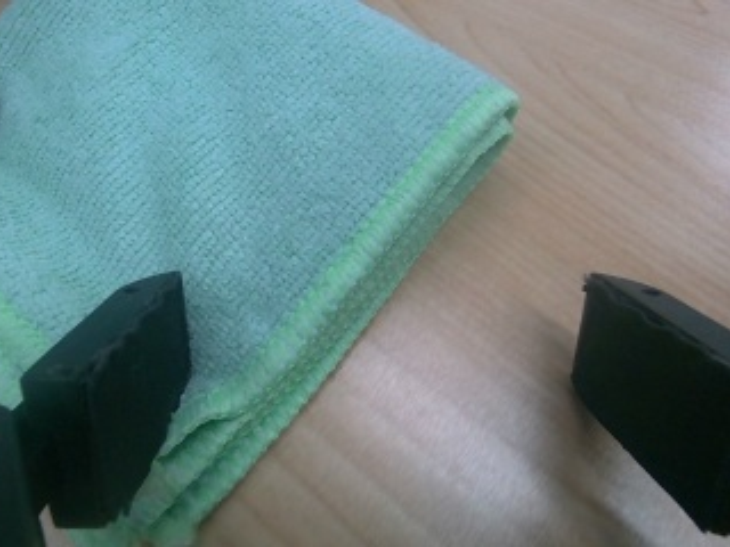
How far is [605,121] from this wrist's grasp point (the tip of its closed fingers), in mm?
82

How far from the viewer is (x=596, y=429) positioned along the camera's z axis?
99 mm

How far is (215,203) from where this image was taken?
0.091 meters

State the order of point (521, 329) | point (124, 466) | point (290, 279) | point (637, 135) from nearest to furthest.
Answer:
point (124, 466) < point (290, 279) < point (521, 329) < point (637, 135)

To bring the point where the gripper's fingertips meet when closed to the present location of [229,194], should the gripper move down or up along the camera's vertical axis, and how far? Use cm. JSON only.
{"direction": "up", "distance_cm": 2.1}

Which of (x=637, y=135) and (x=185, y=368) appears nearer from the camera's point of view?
(x=185, y=368)

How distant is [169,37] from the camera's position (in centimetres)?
10.3

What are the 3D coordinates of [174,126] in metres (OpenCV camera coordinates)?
(-0.038, -0.029, 0.097)

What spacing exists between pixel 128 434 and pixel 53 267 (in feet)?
0.154

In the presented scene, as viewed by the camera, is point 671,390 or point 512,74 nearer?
point 671,390

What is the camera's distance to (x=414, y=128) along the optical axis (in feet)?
0.299

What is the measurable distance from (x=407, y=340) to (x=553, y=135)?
0.234ft

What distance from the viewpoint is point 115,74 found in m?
0.102

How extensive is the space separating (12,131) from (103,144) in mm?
30

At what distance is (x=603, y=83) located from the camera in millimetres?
144

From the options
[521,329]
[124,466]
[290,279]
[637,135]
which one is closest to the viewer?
[124,466]

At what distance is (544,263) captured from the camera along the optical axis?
116mm

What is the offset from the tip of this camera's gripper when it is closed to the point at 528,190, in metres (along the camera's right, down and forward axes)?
(0.038, -0.027, 0.013)

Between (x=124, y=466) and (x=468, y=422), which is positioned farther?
(x=468, y=422)

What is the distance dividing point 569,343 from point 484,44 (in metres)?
0.096

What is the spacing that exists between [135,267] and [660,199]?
122 mm

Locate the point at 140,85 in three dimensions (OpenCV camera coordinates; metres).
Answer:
(-0.047, -0.039, 0.101)

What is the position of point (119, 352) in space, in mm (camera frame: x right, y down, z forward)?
(-32, 10, 64)

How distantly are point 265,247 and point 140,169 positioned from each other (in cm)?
3.2

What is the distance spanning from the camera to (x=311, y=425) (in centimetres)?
9.8

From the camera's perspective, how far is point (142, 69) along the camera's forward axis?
0.333 feet

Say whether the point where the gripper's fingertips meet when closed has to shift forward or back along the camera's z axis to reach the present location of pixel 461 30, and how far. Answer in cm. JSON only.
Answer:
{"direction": "forward", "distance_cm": 4.2}
